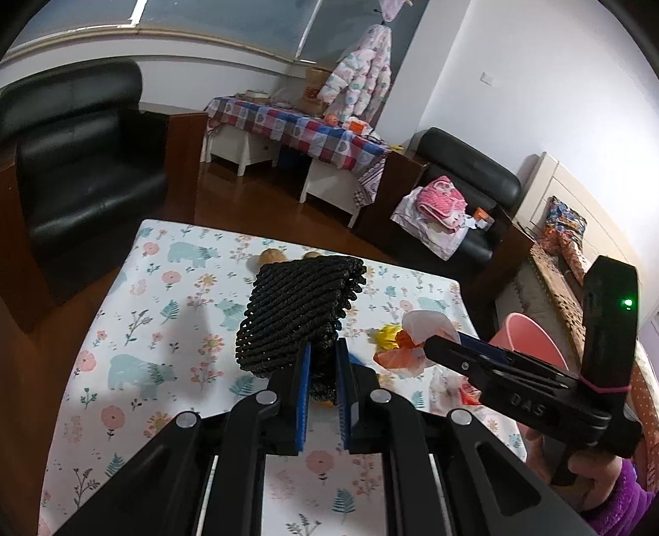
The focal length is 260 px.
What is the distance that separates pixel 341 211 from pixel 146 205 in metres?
1.217

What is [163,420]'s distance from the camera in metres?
0.145

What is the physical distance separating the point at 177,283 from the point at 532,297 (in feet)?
4.251

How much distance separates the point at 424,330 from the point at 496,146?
1.965 metres

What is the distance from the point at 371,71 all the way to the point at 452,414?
1813mm

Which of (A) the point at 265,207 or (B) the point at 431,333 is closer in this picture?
(B) the point at 431,333

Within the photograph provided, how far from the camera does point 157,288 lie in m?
0.236

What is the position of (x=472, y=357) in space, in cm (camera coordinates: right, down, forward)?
(9.2, 5.6, 14.3)

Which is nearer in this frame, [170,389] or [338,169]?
[170,389]

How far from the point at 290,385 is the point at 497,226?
5.091 feet

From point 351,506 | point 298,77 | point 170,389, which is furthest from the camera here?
point 298,77

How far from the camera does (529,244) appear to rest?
1.052m

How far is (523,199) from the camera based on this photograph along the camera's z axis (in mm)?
1422

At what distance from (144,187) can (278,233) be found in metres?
0.717

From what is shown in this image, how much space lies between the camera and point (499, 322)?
113.0 centimetres

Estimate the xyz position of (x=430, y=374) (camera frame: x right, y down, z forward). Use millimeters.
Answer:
(120, 125, 275)

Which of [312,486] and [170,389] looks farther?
[170,389]

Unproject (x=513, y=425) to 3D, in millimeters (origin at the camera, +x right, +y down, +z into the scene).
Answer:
(242, 199, 229)

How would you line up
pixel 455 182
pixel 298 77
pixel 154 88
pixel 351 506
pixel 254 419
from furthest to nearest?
1. pixel 298 77
2. pixel 455 182
3. pixel 154 88
4. pixel 351 506
5. pixel 254 419

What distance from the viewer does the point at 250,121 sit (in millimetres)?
1426

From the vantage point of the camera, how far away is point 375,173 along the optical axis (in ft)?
4.187

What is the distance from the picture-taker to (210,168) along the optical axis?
5.491ft

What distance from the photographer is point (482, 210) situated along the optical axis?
1409 millimetres
